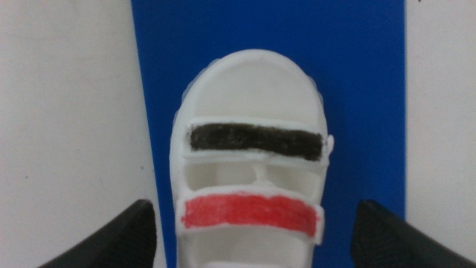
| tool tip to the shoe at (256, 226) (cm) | 1.7 |
